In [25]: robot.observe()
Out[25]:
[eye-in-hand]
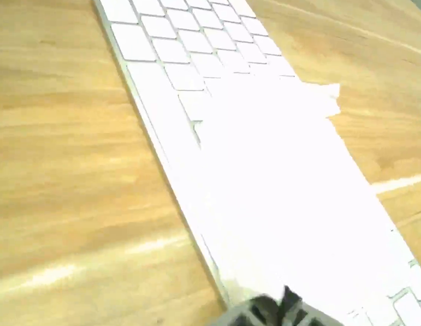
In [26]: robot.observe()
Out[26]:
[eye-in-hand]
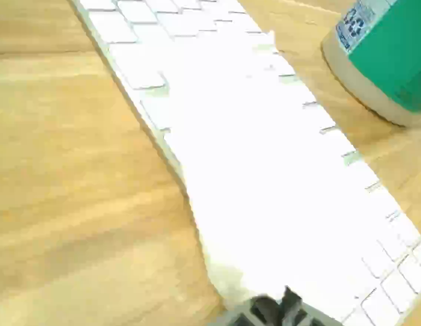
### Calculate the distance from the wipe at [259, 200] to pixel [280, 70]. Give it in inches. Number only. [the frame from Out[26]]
4.0

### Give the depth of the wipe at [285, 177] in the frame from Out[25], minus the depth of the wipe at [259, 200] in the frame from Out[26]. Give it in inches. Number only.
0.9

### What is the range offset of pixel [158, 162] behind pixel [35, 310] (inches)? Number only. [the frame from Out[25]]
2.0

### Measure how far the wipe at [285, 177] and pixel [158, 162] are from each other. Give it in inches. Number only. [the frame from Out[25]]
2.3

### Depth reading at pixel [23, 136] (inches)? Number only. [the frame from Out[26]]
4.9

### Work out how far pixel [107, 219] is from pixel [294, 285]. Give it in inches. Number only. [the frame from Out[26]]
2.7

